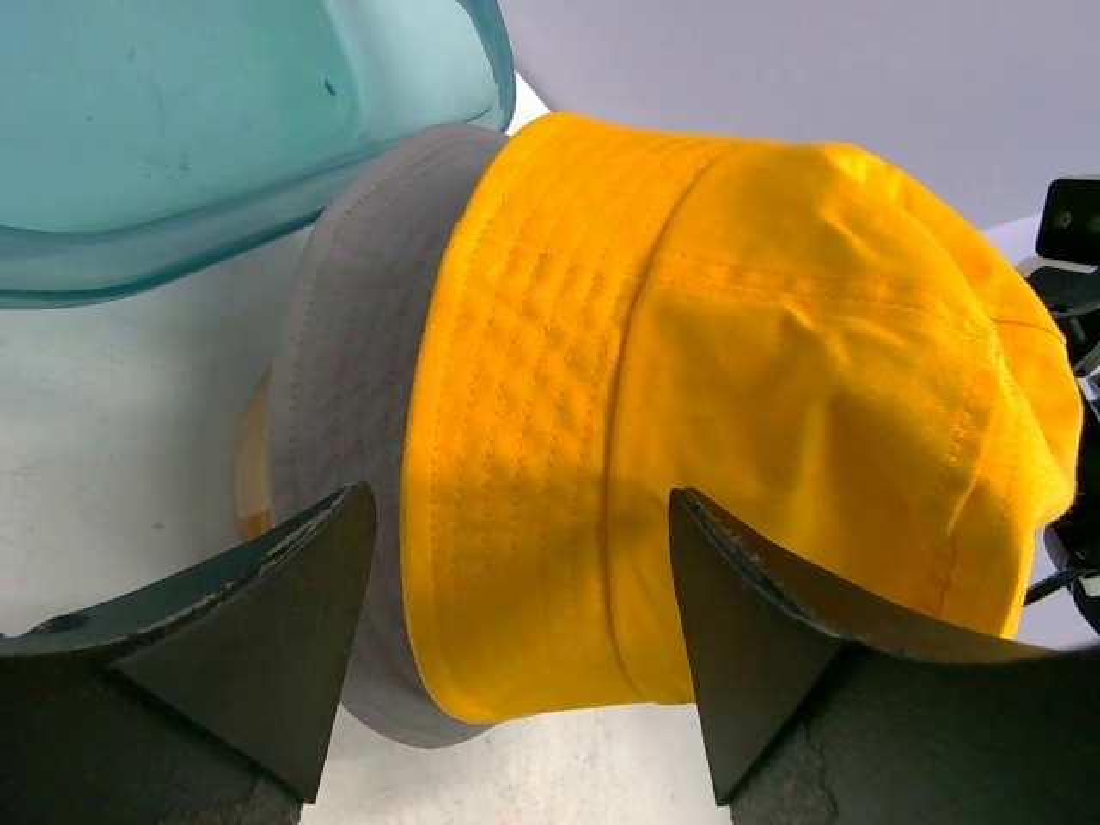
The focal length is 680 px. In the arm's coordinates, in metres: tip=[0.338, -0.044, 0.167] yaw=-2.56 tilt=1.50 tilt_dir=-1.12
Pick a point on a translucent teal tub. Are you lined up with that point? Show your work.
Translucent teal tub: pixel (177, 136)
Going straight down, the gripper lands at: (441, 518)
Offset right in the picture ≈ -0.045 m
Offset up in the picture ≈ 0.176 m
Picture right, in the arm's axes = (cos(yaw), sin(yaw)) = (cos(-2.56), sin(-2.56)) = (-0.836, -0.549)
Picture up, in the arm's axes = (-sin(yaw), cos(yaw)) = (0.549, -0.836)
Move = offset right × picture right + offset up × picture up = -0.045 × (-0.836, -0.549) + 0.176 × (0.549, -0.836) = (0.134, -0.122) m
Target = tip + move = (0.338, -0.044) + (0.134, -0.122) = (0.472, -0.166) m
Distance to move = √(0.134² + (-0.122)²) = 0.181 m
Lined up (within 0.02 m)? 0.181 ≥ 0.02, so no
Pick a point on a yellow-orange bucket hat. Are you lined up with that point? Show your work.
Yellow-orange bucket hat: pixel (762, 325)
Going straight down, the gripper lands at: (441, 518)
Offset right in the picture ≈ 0.016 m
Offset up in the picture ≈ 0.037 m
Picture right, in the arm's axes = (cos(yaw), sin(yaw)) = (cos(-2.56), sin(-2.56)) = (-0.836, -0.549)
Picture up, in the arm's axes = (-sin(yaw), cos(yaw)) = (0.549, -0.836)
Move = offset right × picture right + offset up × picture up = 0.016 × (-0.836, -0.549) + 0.037 × (0.549, -0.836) = (0.007, -0.040) m
Target = tip + move = (0.338, -0.044) + (0.007, -0.040) = (0.345, -0.084) m
Distance to move = √(0.007² + (-0.040)²) = 0.041 m
Lined up (within 0.02 m)? 0.041 ≥ 0.02, so no
